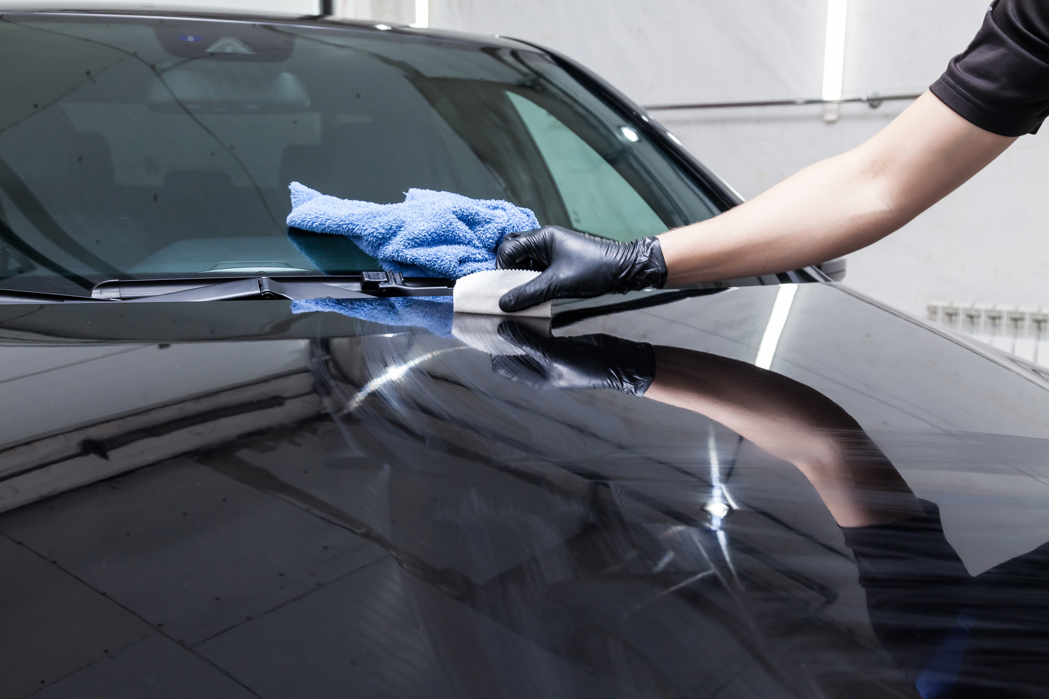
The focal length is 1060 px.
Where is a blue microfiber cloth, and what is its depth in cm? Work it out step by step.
Pixel: (415, 229)
Edges: (287, 216), (537, 226)
Size in pixels = sqrt((537 - 287)^2 + (226 - 216)^2) = 250 px
True size: about 26.4 cm
Distance = focal length * true size / size in pixels = 1060 * 26.4 / 250 = 111.9 cm
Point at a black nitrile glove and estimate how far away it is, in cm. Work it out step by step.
Pixel: (577, 265)
Edges: (495, 265), (665, 263)
Size in pixels = sqrt((665 - 495)^2 + (265 - 263)^2) = 170 px
True size: about 18.7 cm
Distance = focal length * true size / size in pixels = 1060 * 18.7 / 170 = 116.6 cm
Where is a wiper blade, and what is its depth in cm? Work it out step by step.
Pixel: (271, 287)
Edges: (91, 290), (453, 284)
Size in pixels = sqrt((453 - 91)^2 + (290 - 284)^2) = 362 px
True size: about 36.2 cm
Distance = focal length * true size / size in pixels = 1060 * 36.2 / 362 = 106.0 cm
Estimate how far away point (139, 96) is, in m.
1.18
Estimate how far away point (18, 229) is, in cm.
104.6
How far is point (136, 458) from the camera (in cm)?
71.9
